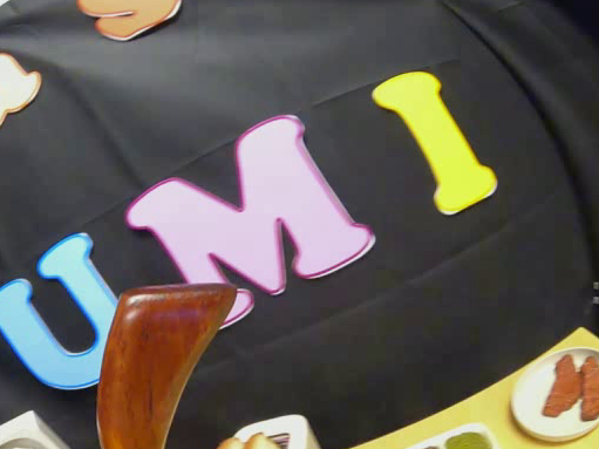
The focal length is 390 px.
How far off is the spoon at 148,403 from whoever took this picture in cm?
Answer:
8.0 cm
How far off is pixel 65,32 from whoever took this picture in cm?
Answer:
62.6 cm
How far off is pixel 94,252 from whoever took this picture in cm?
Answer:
62.2 cm
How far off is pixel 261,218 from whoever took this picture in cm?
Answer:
66.2 cm
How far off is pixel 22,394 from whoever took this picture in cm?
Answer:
53.9 cm
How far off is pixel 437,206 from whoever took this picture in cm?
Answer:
69.4 cm
